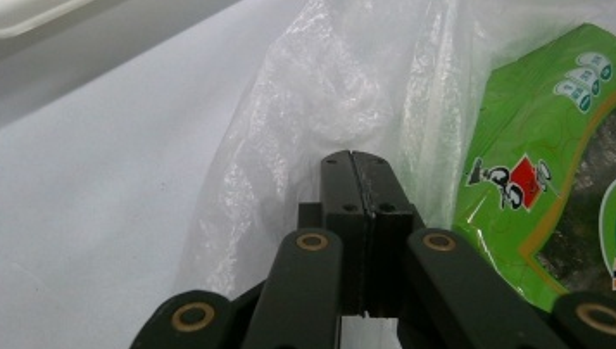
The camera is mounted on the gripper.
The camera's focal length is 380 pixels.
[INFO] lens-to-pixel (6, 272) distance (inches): 3.6
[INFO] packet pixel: (570, 170)
